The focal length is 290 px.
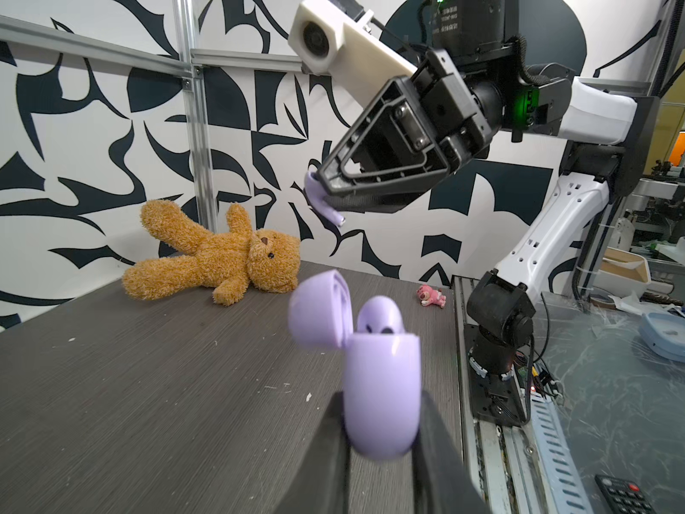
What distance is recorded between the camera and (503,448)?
0.35 metres

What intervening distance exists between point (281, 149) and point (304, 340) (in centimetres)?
76.9

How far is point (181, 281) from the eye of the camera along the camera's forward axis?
591mm

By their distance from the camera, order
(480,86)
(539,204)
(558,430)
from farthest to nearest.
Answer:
(539,204)
(558,430)
(480,86)

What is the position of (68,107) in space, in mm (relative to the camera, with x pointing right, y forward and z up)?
(-489, 577, 253)

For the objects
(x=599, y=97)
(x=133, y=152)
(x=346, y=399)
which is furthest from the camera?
(x=133, y=152)

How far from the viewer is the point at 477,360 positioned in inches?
17.22

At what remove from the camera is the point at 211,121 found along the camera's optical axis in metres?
0.82

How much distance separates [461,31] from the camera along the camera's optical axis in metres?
0.20

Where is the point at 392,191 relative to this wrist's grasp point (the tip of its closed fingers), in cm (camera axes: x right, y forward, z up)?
(1.9, 7.5, 8.5)

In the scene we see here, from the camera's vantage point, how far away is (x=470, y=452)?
340 mm

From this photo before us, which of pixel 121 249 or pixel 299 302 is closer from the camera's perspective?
pixel 299 302

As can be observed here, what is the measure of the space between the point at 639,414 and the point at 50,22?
3.579 feet

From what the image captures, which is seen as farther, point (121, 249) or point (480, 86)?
point (121, 249)

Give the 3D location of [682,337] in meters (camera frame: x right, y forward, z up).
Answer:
(0.641, 0.467, -0.145)

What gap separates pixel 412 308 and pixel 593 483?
0.36 metres

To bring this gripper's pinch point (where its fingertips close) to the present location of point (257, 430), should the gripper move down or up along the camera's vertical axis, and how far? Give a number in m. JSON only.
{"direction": "down", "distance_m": 0.147}

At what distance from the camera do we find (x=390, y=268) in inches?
31.06

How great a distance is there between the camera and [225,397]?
411mm

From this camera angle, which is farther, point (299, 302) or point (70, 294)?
point (70, 294)

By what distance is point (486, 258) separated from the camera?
27.25 inches

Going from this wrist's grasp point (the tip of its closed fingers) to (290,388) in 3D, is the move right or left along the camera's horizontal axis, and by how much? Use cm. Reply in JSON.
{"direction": "left", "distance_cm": 8.1}

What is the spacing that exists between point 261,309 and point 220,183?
457 mm

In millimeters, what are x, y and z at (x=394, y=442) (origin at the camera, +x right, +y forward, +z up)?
(13, 69, -41)

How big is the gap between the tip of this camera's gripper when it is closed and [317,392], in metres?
0.35

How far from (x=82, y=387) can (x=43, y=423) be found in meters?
0.05

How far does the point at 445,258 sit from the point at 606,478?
490mm
